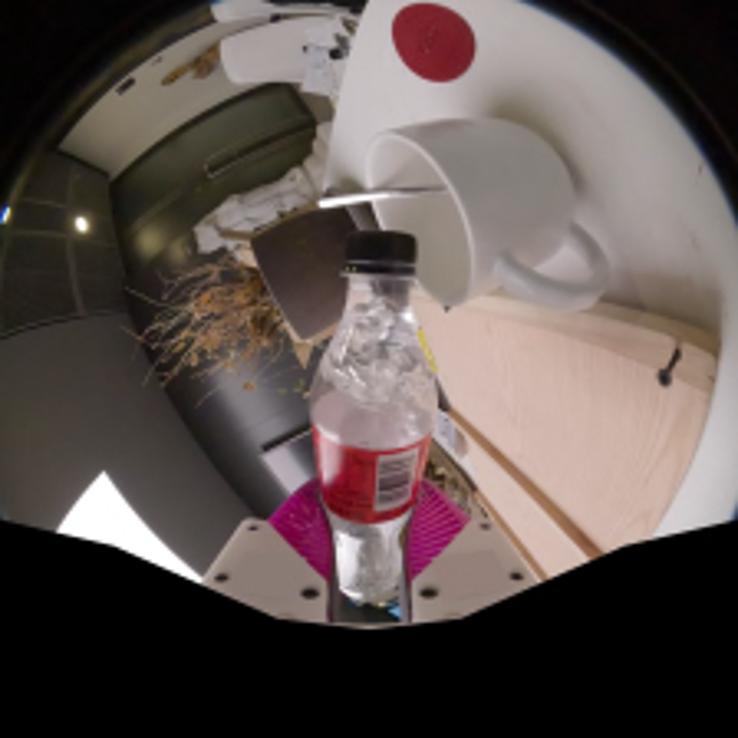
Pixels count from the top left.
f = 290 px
Estimate the camera's range to the spot at column 304, row 373. (in meters) Answer: 2.64
Which is closer to the camera if you compare the spot at column 334, row 143 and the spot at column 209, row 453? Answer: spot at column 334, row 143
The spot at column 209, row 489: less than 1 m from camera? Answer yes or no. Answer: no
Distance of the spot at column 466, row 172 from the lens (meters)? Answer: 0.08
For this image, determine the depth of the spot at column 192, row 453. (in meters) Answer: 2.42
How much distance separates the camera from the spot at column 209, row 509 (meters)? Answer: 2.20
The spot at column 334, row 143 to the spot at column 209, row 509, how far (meters)? Answer: 2.94
